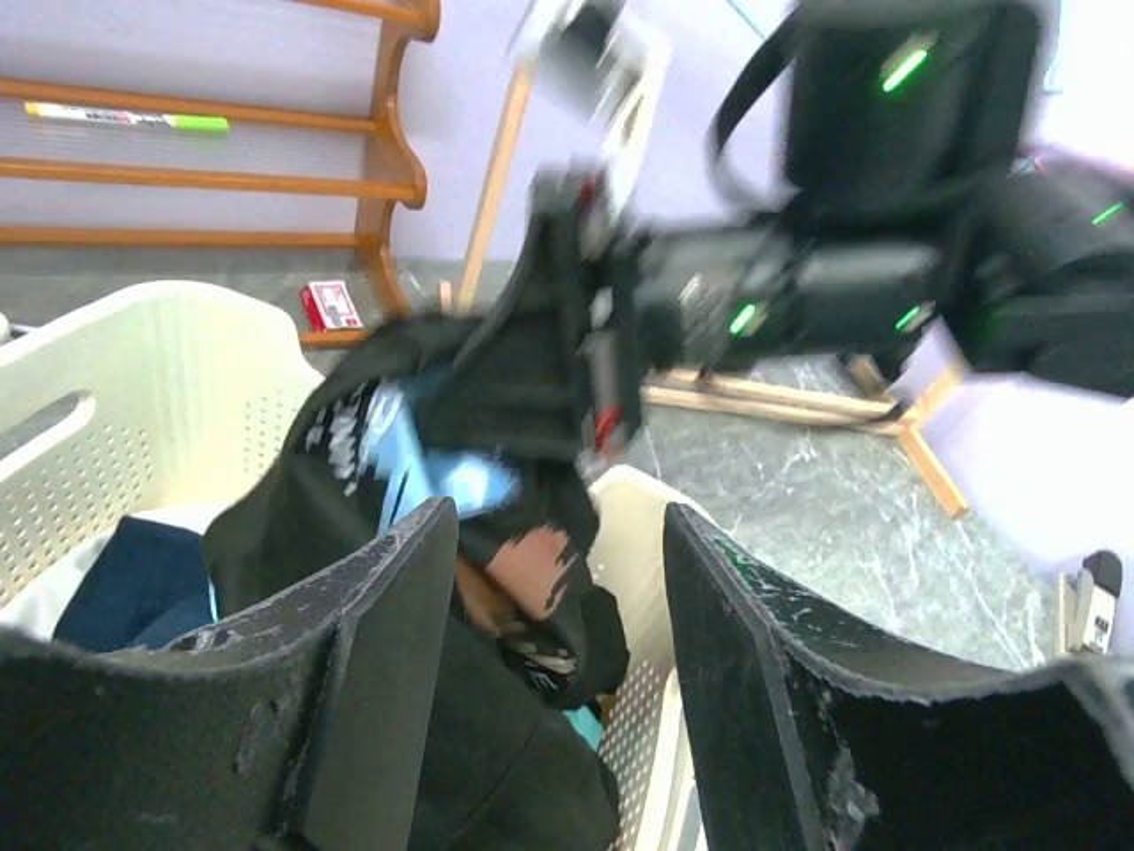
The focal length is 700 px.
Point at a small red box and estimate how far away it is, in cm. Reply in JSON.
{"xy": [328, 307], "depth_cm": 68.7}
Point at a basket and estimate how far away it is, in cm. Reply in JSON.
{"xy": [107, 355], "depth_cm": 37.2}
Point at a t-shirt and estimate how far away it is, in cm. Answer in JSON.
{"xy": [516, 380], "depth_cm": 27.2}
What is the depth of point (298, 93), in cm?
65.2
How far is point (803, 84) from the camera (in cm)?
21.1
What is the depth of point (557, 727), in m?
0.29
